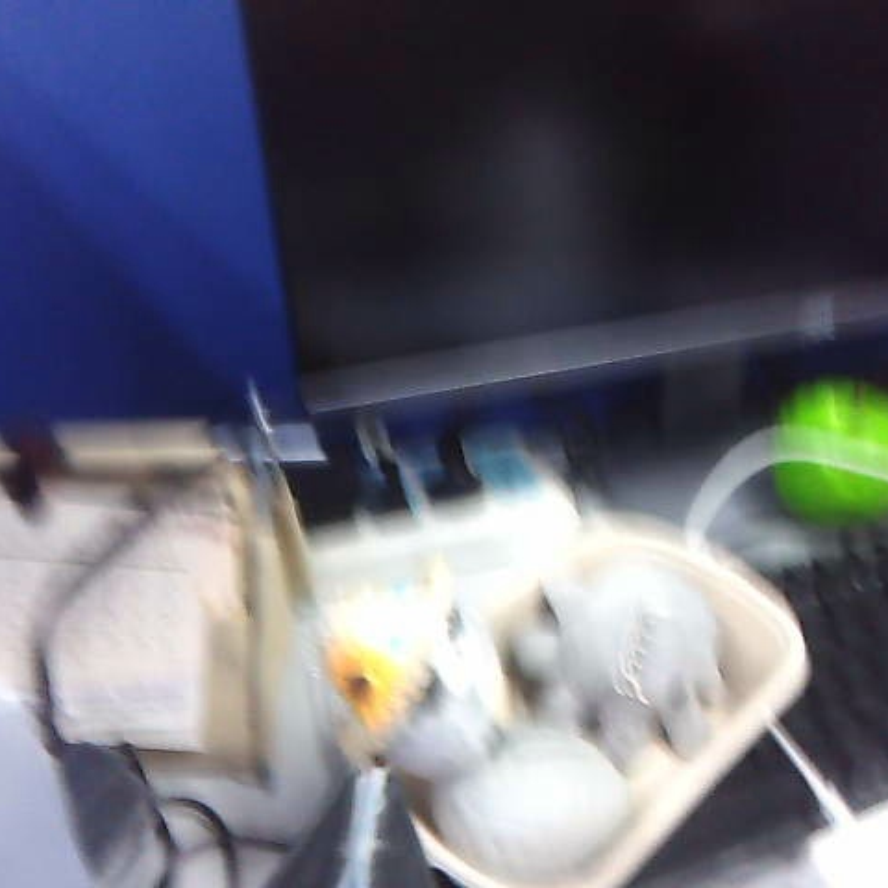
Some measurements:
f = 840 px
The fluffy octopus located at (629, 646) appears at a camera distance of 33.3 cm.
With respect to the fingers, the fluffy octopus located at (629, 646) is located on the right.
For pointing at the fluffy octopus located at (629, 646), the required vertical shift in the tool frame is down.
